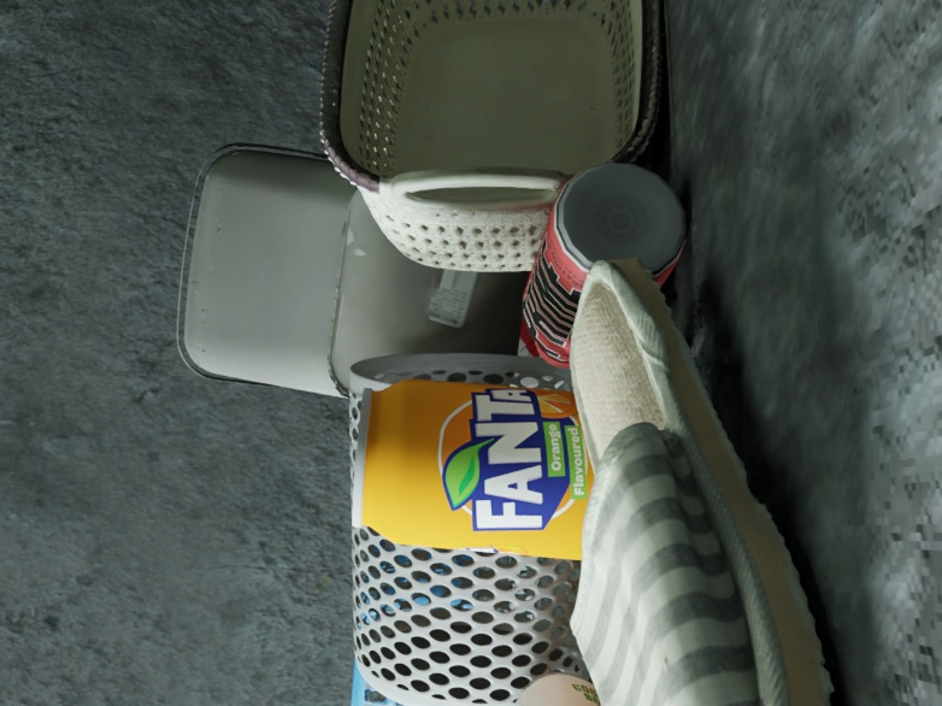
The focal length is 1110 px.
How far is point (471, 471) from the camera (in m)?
0.491
